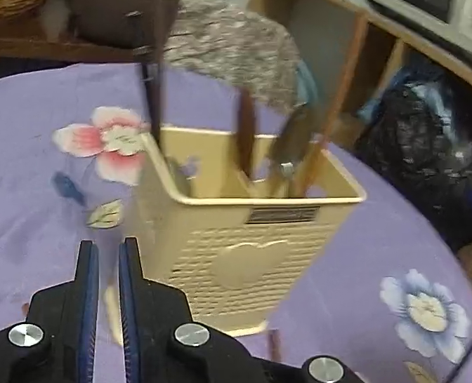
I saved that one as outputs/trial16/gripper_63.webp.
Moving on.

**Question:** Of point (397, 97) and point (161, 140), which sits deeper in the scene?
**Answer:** Point (397, 97)

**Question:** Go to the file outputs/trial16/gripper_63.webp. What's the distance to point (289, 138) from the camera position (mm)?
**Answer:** 302 millimetres

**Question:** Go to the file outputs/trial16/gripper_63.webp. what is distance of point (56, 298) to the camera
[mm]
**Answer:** 89 millimetres

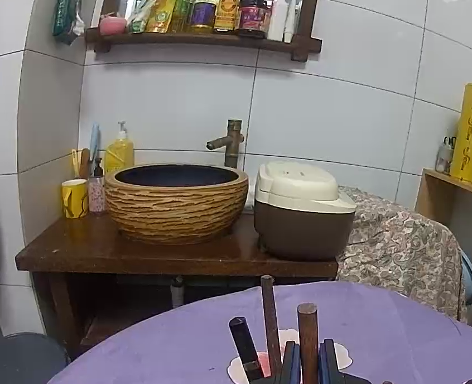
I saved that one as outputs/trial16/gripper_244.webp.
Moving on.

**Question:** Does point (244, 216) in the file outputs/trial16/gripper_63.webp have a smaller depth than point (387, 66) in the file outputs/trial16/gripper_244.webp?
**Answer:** Yep

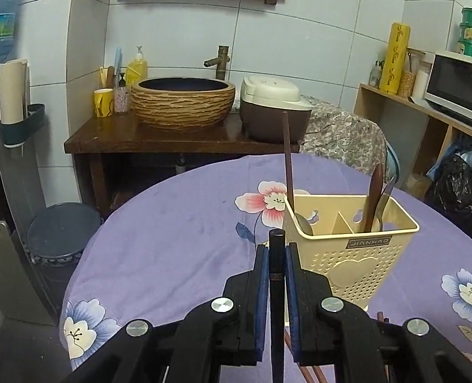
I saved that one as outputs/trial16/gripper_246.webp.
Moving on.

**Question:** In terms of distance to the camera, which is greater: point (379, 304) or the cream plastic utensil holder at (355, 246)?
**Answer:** Point (379, 304)

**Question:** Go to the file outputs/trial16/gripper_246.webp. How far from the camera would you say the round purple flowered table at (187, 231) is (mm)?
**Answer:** 456 millimetres

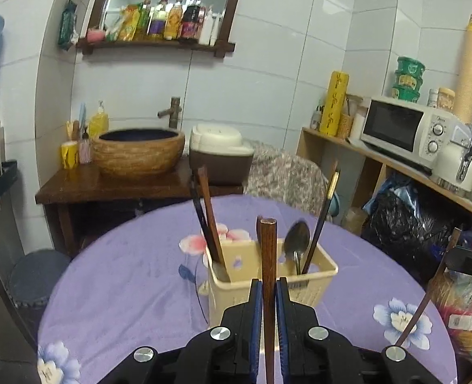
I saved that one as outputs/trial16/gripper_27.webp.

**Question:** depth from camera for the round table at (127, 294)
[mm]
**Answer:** 367 millimetres

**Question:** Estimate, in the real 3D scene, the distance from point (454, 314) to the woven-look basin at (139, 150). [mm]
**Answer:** 1125 millimetres

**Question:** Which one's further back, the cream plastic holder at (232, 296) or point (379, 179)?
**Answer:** Point (379, 179)

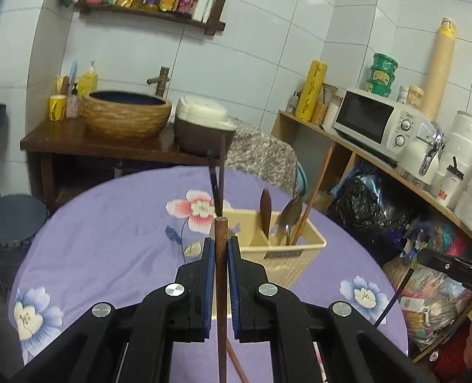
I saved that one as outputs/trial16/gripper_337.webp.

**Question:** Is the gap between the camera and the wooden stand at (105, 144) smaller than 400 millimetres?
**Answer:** Nope

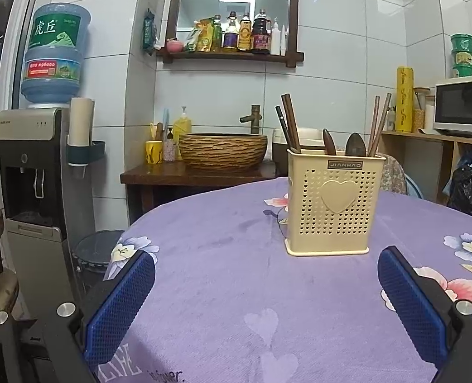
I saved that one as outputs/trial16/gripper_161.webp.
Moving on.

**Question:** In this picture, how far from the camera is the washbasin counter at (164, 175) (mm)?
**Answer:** 1021 millimetres

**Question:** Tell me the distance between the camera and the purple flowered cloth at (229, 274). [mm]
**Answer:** 351 millimetres

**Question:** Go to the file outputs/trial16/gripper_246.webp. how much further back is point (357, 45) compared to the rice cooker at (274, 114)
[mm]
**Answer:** 365 millimetres

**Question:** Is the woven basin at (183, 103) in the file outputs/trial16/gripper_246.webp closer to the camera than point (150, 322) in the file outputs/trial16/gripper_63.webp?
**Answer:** Nope

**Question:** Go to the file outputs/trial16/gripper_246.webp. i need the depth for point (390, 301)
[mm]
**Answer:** 338 millimetres

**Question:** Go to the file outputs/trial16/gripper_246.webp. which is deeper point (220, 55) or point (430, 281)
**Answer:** Point (220, 55)

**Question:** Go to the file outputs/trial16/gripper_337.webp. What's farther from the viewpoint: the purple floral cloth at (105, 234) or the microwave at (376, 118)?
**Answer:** The microwave

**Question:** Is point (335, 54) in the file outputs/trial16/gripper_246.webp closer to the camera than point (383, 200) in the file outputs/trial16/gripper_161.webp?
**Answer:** Nope

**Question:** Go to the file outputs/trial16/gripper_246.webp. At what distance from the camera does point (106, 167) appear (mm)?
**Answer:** 885 millimetres

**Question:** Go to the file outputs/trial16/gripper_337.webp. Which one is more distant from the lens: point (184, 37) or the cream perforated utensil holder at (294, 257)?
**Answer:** Point (184, 37)

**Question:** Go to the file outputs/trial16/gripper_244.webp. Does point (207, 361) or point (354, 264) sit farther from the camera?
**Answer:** Point (354, 264)

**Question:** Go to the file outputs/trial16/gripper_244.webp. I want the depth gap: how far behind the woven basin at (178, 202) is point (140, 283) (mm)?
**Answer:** 390 millimetres

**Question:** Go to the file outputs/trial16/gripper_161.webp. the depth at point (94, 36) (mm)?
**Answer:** 933 millimetres

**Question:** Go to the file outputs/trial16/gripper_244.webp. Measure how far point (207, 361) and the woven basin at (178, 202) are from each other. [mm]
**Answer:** 399 millimetres

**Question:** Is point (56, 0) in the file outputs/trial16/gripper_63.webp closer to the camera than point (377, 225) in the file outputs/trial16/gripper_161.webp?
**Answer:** Nope

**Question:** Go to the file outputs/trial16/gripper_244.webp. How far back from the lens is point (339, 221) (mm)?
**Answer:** 717 millimetres

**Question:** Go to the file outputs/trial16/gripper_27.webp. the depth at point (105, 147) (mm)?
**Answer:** 765 millimetres

